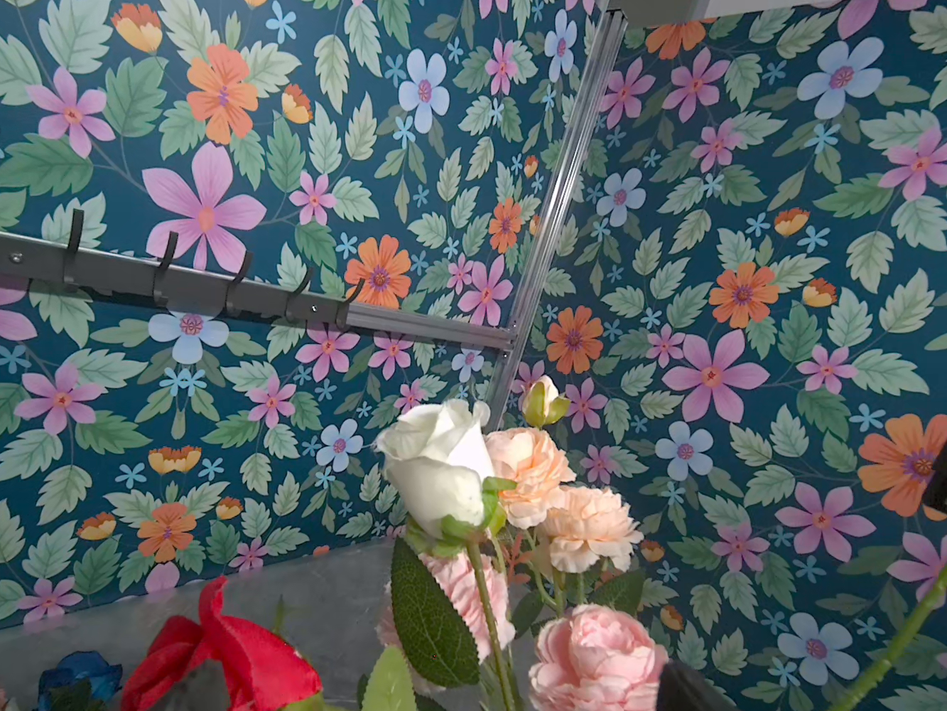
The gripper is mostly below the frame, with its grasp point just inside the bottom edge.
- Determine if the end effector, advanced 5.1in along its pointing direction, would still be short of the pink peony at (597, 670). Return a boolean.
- false
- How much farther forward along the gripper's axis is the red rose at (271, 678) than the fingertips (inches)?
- 1.2in
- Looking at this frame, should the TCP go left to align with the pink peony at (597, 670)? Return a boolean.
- false
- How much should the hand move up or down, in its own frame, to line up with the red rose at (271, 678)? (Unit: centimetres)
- 3.6cm down
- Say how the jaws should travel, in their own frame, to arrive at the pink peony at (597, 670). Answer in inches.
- 3.0in to the right, 4.7in down and 3.7in forward
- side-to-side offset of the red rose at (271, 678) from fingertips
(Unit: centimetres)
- 4.9cm to the left
